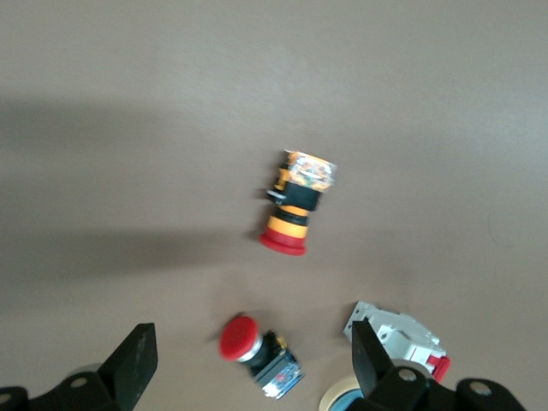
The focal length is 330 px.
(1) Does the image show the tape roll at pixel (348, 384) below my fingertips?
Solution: yes
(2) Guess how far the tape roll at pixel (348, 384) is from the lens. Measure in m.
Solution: 0.345
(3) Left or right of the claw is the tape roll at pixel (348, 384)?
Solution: right
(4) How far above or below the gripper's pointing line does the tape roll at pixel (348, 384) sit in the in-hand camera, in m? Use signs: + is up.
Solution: -0.147
